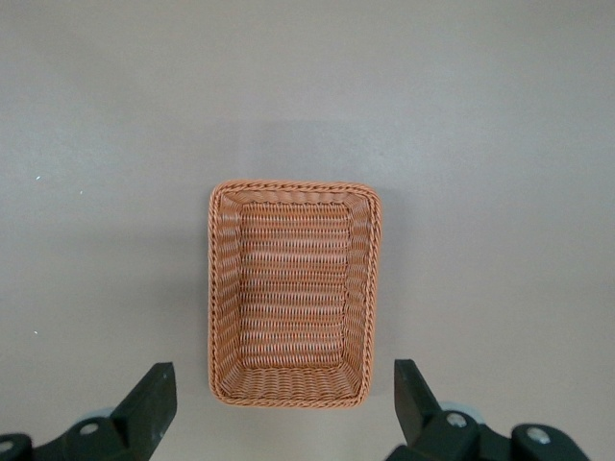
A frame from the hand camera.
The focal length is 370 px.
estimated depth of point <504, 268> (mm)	592
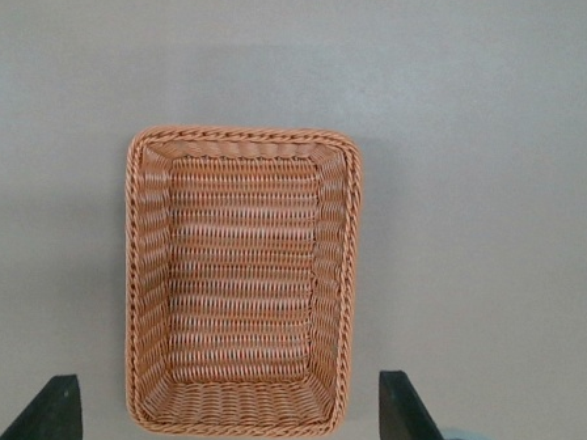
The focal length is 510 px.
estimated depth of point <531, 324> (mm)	628
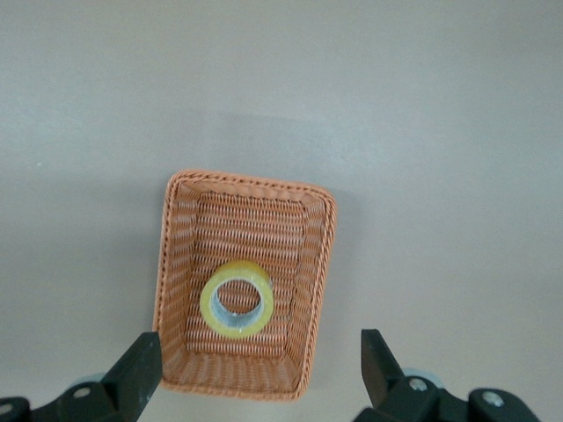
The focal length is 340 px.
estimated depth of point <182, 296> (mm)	543
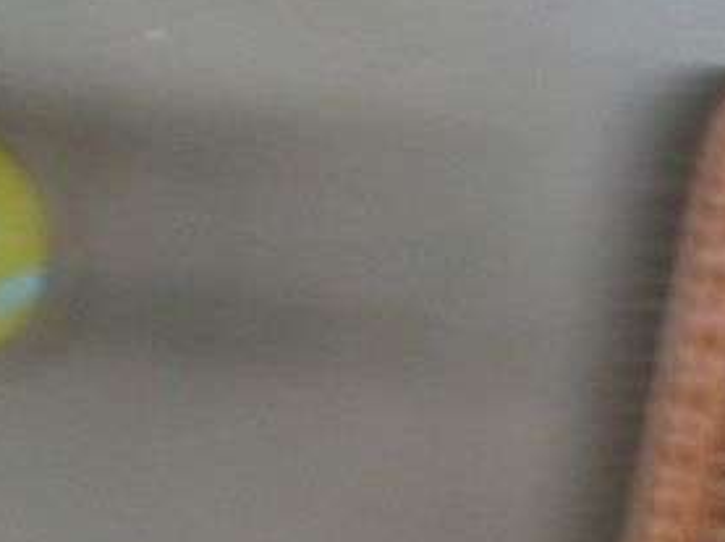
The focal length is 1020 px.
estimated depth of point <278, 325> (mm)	425
